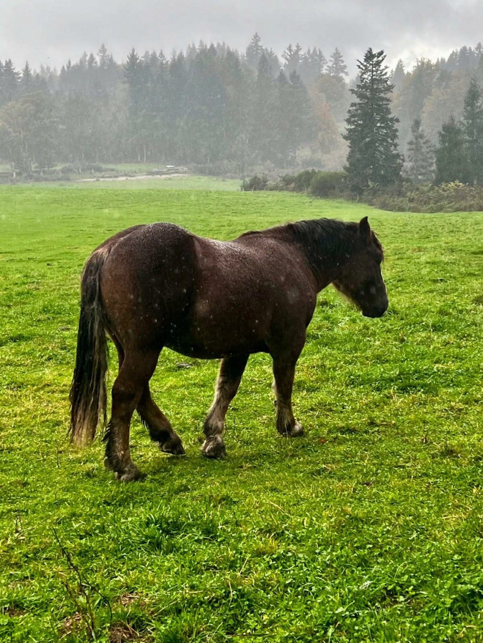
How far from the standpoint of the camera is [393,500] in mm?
4434

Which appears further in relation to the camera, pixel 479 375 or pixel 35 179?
pixel 35 179

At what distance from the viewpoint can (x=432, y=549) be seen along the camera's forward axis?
361cm

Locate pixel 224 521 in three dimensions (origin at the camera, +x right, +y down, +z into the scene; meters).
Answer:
(-0.14, 1.61, 4.25)

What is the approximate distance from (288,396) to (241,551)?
2683mm

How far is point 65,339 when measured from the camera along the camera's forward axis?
1063cm

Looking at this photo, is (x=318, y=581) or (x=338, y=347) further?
(x=338, y=347)

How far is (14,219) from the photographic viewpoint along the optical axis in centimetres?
3381

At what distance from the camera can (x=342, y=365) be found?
28.7ft

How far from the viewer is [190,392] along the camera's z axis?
806 centimetres

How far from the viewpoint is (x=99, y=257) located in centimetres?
525

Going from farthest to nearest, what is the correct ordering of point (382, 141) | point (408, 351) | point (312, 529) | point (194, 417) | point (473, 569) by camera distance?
1. point (382, 141)
2. point (408, 351)
3. point (194, 417)
4. point (312, 529)
5. point (473, 569)

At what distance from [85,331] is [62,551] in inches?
87.5

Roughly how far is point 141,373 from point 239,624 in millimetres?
2579

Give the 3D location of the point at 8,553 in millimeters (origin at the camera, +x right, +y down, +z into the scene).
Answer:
(-1673, 1664, 3795)

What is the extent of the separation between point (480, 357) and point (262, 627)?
20.9ft

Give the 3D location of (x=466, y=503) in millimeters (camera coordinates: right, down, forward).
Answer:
(1819, 1473, 4281)

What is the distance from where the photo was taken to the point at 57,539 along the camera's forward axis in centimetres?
363

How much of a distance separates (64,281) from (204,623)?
1447 centimetres

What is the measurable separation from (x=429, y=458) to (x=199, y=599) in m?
2.93

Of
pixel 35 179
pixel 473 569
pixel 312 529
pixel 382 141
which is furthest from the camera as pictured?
pixel 35 179

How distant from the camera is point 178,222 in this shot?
30156mm

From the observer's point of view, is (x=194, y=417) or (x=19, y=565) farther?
(x=194, y=417)
